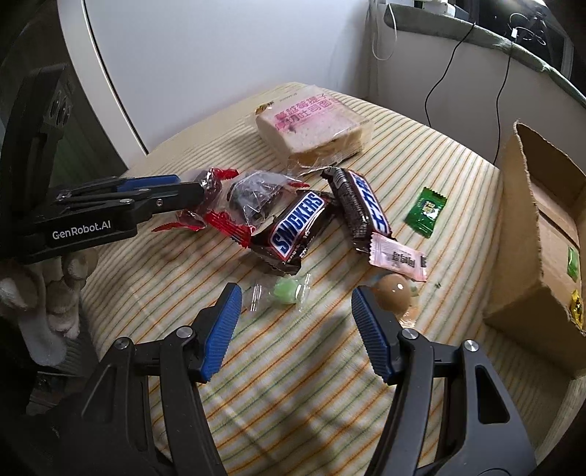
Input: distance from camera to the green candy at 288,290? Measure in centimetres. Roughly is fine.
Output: The camera is 13 centimetres from the green candy at 288,290.
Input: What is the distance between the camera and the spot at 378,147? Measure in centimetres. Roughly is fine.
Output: It's roughly 22 centimetres from the lens.
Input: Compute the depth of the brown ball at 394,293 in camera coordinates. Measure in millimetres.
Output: It's roughly 118 millimetres from the lens.
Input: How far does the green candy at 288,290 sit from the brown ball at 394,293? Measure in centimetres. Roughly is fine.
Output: Just about 6 centimetres.
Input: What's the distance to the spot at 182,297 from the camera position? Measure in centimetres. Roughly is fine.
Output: Close to 14 centimetres.
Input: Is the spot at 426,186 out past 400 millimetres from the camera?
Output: no
